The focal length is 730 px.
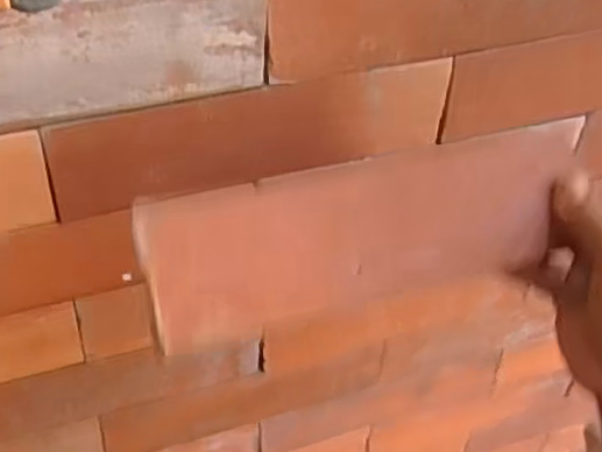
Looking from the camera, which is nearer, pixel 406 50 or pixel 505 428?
pixel 406 50

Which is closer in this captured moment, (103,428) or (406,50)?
(406,50)

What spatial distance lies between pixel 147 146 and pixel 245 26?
0.08 meters

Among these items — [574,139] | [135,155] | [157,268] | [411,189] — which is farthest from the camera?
[574,139]

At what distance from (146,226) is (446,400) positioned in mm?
471

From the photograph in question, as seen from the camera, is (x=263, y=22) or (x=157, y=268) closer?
(x=157, y=268)

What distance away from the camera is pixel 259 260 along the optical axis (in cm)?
32.4

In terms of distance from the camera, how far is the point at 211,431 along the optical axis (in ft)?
1.89

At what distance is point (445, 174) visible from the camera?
35.8 centimetres

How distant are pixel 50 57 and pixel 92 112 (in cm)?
3.7

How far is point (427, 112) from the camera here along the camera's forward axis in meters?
0.45

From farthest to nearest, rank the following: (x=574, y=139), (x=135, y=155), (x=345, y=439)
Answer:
(x=345, y=439) → (x=574, y=139) → (x=135, y=155)

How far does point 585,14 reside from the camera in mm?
446

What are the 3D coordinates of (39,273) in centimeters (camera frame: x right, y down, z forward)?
(-15.2, 2.7, 41.8)

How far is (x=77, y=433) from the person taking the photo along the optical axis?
0.53 m

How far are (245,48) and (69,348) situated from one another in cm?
22.7

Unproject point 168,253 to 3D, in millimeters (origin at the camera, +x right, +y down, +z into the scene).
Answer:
(-56, 12, 307)

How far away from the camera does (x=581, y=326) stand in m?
0.37

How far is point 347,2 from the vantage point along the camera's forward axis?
37.6 cm

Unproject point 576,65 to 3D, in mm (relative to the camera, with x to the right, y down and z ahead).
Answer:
(174, -101, 471)

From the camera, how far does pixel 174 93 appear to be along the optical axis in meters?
0.37

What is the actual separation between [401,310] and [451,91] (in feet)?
0.64
